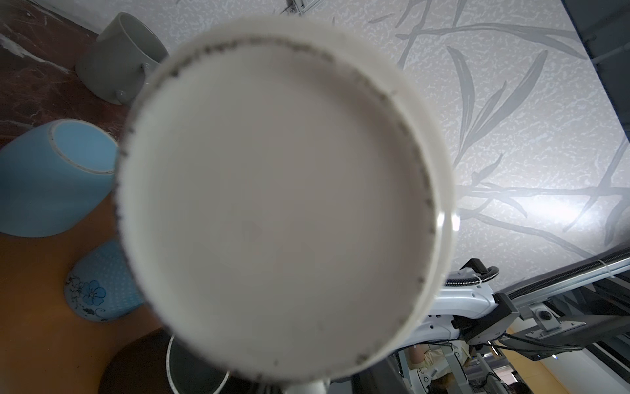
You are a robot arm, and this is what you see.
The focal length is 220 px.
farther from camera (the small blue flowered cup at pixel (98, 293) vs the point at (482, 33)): The point at (482, 33).
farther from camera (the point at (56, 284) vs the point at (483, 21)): The point at (483, 21).
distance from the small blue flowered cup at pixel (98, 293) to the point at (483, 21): 0.945 m.
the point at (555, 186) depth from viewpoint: 0.616 m.
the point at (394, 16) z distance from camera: 0.644 m.
